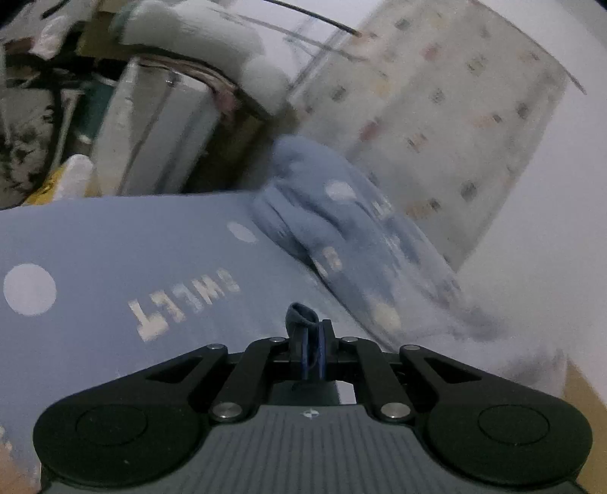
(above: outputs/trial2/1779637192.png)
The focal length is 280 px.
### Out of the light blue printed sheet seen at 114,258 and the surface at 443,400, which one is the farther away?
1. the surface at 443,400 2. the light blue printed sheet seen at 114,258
2. the light blue printed sheet seen at 114,258

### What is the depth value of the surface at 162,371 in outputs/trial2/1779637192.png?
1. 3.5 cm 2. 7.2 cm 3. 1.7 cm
2. 7.2 cm

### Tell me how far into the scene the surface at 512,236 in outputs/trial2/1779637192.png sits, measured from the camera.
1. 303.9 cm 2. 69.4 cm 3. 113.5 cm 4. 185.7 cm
3. 113.5 cm

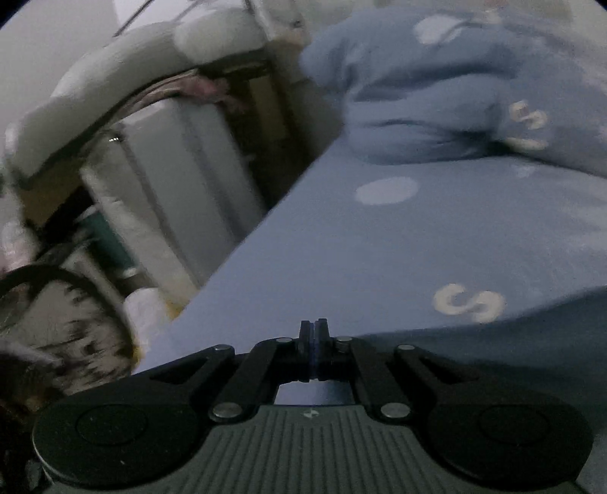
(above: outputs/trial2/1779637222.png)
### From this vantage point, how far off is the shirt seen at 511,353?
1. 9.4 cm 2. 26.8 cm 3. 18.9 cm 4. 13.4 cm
4. 13.4 cm

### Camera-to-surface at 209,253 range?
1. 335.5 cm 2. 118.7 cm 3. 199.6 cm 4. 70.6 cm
4. 70.6 cm

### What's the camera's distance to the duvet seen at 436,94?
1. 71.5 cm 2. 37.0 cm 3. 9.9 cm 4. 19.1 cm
2. 37.0 cm

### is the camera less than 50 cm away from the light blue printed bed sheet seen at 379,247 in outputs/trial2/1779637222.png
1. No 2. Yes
2. Yes

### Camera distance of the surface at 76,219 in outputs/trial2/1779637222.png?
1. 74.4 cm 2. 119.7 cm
1. 74.4 cm

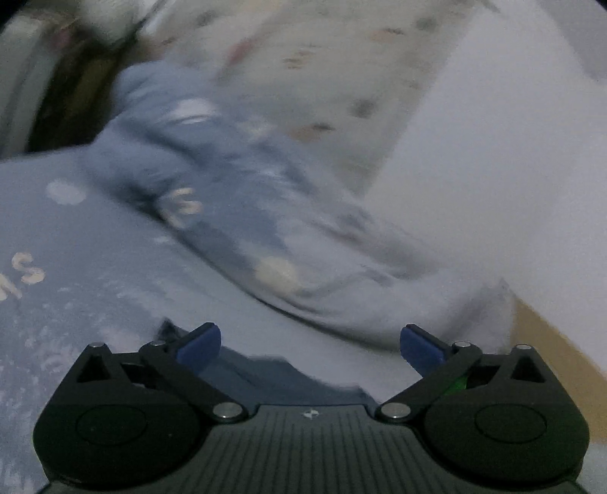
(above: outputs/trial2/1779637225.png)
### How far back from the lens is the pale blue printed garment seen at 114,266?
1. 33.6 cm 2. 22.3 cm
1. 33.6 cm

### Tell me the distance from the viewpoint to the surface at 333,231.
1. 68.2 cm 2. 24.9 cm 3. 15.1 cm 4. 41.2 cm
1. 68.2 cm

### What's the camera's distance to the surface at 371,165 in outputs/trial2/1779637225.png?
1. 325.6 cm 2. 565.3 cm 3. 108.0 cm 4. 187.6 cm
3. 108.0 cm

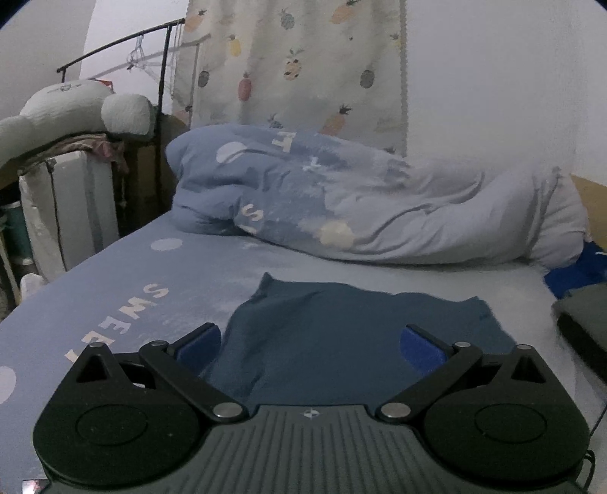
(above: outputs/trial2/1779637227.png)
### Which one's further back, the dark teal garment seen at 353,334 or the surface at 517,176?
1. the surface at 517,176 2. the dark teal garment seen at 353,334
1. the surface at 517,176

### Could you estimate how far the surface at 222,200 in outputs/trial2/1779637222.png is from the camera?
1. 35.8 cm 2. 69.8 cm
2. 69.8 cm

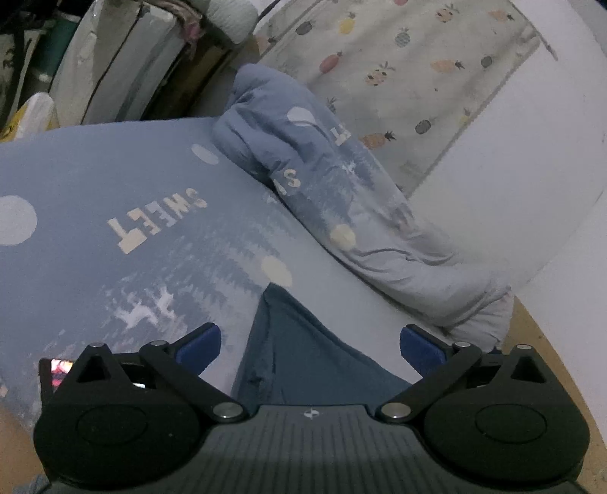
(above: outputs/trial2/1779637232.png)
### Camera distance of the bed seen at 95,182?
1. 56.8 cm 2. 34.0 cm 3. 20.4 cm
2. 34.0 cm

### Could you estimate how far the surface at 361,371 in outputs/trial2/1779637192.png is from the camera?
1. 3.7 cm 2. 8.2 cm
2. 8.2 cm

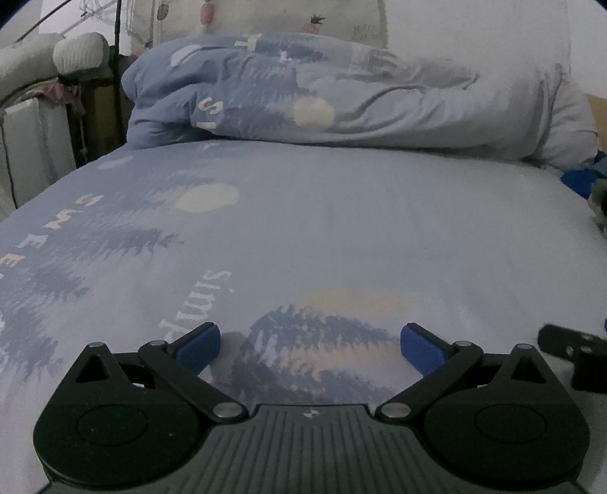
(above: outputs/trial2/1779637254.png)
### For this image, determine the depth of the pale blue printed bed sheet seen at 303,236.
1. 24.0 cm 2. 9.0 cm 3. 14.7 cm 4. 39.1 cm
1. 24.0 cm

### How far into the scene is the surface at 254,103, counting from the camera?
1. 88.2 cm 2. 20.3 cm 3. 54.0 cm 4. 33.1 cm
3. 54.0 cm

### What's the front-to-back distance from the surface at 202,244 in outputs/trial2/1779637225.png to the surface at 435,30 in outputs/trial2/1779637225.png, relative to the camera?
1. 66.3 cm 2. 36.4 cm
2. 36.4 cm

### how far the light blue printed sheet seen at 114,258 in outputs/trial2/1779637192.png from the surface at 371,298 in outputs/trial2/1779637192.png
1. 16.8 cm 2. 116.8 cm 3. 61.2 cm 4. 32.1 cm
3. 61.2 cm

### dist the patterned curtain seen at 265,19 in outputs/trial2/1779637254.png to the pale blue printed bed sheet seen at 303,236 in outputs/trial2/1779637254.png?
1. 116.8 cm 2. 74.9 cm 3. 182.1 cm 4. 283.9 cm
1. 116.8 cm

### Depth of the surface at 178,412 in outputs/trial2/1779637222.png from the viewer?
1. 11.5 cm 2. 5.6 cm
2. 5.6 cm

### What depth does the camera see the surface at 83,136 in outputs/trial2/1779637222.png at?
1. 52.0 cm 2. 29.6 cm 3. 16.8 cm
1. 52.0 cm

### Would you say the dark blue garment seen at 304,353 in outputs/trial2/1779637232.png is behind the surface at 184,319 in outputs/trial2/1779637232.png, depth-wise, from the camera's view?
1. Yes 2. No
1. Yes

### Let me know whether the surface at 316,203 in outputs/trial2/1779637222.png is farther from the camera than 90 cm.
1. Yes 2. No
2. No

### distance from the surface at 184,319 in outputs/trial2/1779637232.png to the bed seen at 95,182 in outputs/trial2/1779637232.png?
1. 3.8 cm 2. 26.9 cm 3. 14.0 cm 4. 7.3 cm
2. 26.9 cm

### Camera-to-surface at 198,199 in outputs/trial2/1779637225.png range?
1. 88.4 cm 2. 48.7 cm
2. 48.7 cm

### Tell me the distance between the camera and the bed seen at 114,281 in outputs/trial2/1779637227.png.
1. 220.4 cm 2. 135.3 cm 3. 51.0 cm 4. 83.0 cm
3. 51.0 cm

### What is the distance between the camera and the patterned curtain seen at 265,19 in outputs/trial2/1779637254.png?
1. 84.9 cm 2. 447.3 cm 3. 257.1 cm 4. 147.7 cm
1. 84.9 cm

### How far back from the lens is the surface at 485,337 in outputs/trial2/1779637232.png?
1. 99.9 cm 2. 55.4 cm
1. 99.9 cm

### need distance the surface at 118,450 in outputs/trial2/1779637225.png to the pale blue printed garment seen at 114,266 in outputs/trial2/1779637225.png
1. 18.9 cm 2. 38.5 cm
2. 38.5 cm

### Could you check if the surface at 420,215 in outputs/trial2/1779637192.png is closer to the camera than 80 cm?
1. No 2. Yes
1. No

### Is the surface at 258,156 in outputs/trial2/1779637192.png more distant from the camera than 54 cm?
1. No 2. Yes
2. Yes

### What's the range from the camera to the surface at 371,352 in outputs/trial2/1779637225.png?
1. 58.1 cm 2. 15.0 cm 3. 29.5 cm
1. 58.1 cm

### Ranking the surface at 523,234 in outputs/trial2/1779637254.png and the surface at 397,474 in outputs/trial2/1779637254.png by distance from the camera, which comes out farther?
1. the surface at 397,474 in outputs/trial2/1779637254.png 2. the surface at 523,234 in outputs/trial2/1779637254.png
2. the surface at 523,234 in outputs/trial2/1779637254.png

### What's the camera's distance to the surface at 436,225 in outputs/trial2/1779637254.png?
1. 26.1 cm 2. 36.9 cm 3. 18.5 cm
1. 26.1 cm

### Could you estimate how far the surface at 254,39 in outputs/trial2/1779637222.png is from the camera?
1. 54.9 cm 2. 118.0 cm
1. 54.9 cm

